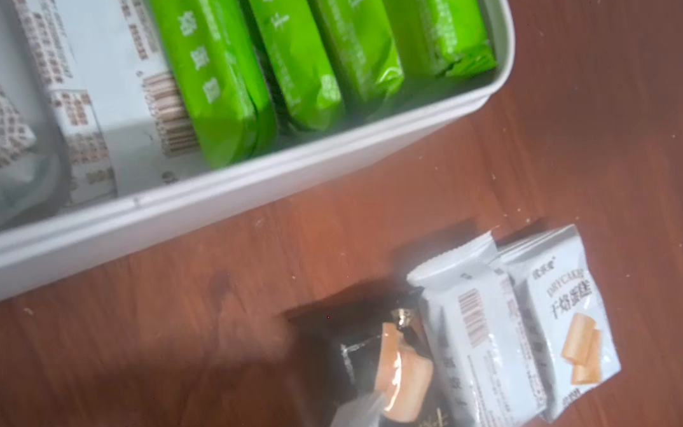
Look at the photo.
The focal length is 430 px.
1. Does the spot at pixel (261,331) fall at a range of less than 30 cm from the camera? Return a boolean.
True
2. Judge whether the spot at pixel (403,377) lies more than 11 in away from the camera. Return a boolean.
False
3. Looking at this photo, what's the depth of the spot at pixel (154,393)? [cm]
11.7 cm.
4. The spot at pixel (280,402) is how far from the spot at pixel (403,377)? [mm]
42 mm.
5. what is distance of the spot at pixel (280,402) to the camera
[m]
0.136 m.
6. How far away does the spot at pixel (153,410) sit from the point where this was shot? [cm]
11.6 cm.
